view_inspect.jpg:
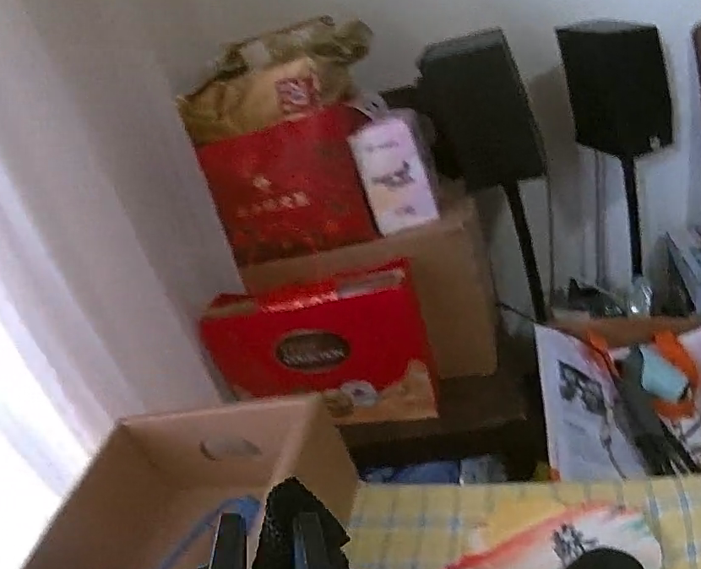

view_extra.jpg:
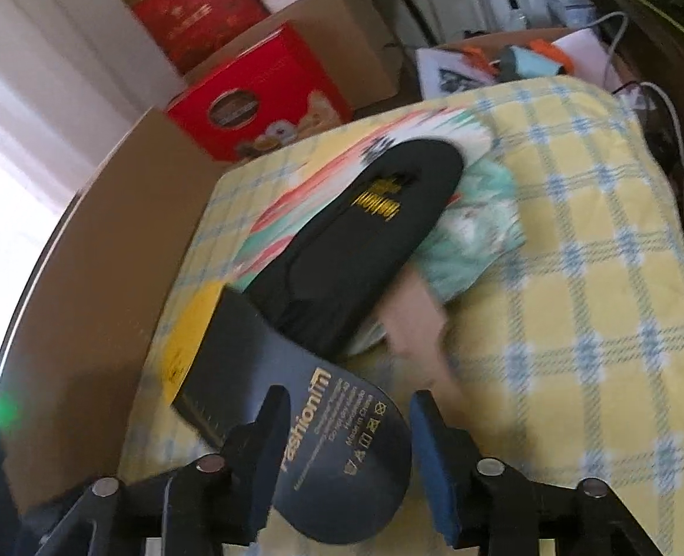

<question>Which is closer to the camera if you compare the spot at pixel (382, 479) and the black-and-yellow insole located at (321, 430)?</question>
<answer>the spot at pixel (382, 479)</answer>
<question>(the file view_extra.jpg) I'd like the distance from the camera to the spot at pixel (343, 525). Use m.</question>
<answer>0.113m</answer>
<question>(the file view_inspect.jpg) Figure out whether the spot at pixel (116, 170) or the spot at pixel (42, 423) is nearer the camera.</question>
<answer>the spot at pixel (42, 423)</answer>
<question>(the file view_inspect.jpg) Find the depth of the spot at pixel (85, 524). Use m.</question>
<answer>0.411m</answer>
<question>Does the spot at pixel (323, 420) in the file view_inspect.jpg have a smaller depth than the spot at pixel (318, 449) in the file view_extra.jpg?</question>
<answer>no</answer>
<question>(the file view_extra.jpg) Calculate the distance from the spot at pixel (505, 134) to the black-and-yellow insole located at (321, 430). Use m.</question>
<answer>0.198m</answer>
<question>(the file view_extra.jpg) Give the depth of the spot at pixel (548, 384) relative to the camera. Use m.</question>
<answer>0.119m</answer>
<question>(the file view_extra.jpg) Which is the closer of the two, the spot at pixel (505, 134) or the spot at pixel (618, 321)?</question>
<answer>the spot at pixel (618, 321)</answer>
